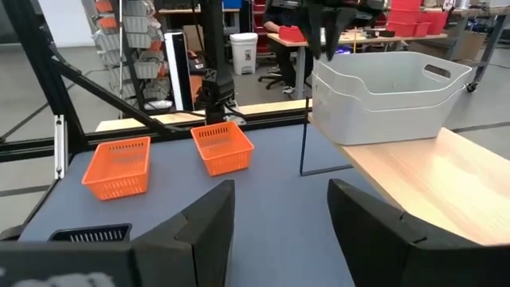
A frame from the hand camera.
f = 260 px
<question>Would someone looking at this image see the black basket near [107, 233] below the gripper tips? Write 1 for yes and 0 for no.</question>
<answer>1</answer>
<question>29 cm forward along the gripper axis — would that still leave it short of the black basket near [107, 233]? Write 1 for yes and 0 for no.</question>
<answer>0</answer>
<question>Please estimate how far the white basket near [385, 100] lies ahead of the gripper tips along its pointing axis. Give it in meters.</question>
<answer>0.246</answer>
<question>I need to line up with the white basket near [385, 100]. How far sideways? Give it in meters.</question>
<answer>right by 0.162</answer>
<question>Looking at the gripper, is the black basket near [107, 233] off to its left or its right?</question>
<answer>left</answer>
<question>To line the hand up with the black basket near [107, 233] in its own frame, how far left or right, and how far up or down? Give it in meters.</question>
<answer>left by 0.237; down by 0.206</answer>
